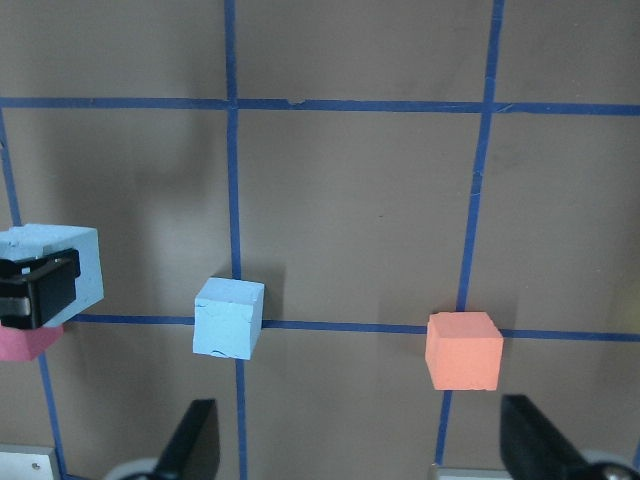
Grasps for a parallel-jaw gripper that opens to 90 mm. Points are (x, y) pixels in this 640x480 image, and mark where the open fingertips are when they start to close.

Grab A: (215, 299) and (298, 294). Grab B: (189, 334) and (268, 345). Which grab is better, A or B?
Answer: B

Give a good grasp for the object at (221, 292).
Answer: [[192, 313], [266, 321]]

